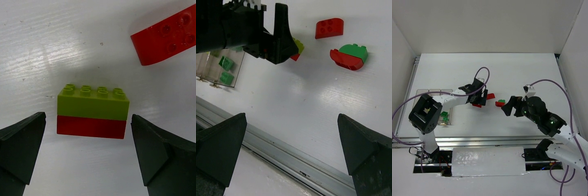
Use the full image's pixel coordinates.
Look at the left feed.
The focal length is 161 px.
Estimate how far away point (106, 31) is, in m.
0.15
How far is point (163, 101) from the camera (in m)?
0.17
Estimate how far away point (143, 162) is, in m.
0.11
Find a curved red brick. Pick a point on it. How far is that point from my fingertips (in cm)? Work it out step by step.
Where the fingertips would meet: at (87, 117), depth ≈ 14.9 cm
Curved red brick: at (167, 34), depth ≈ 13.7 cm
Ahead = object depth - fingertip depth = 13.7 - 14.9 = -1.2 cm
Right of the fingertips ≈ 6.9 cm
Down from the fingertips ≈ -7.2 cm
Total distance = √(ahead² + right² + down²) = √((-1.2)² + 6.9² + (-7.2)²) = 10.0 cm
